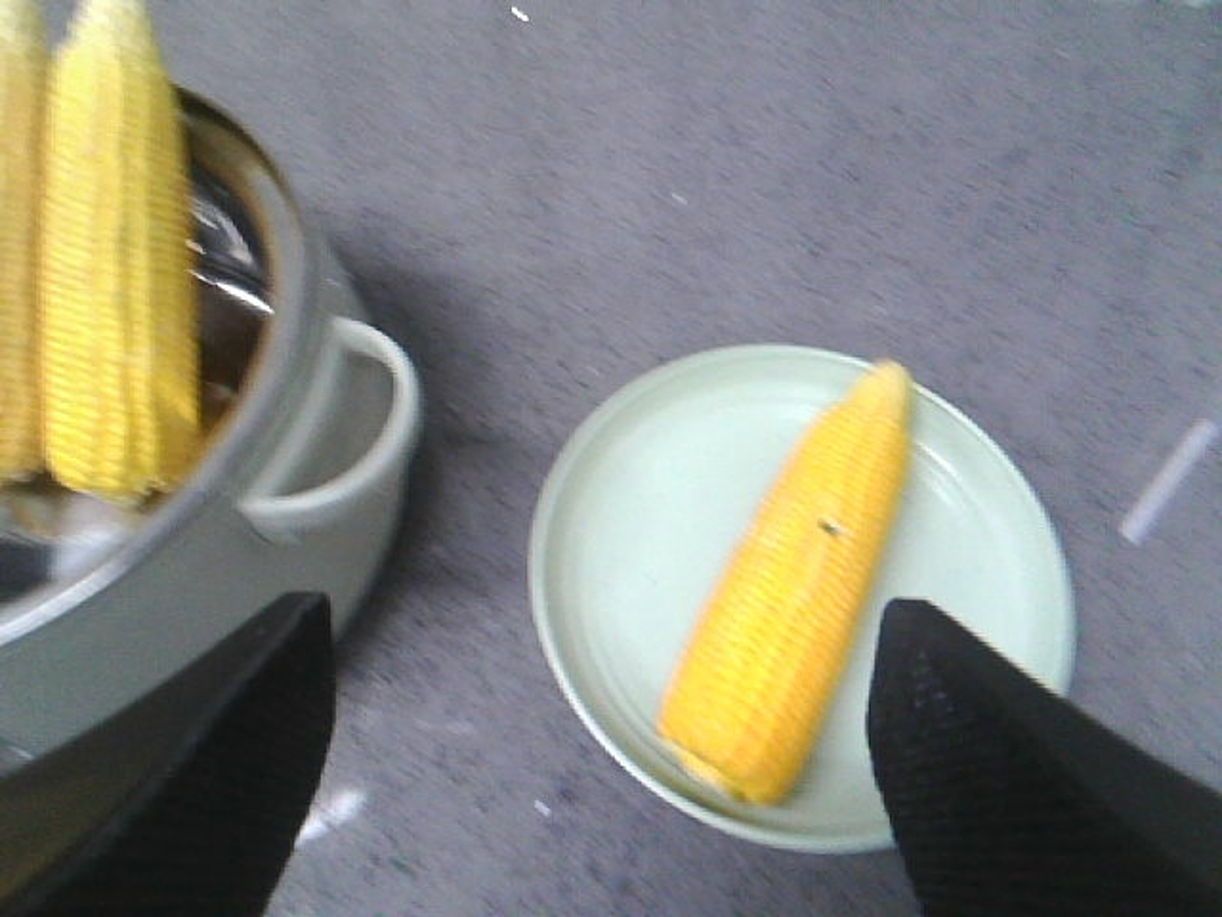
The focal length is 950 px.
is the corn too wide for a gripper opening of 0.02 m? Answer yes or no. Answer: yes
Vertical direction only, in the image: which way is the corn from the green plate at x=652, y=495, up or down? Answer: down
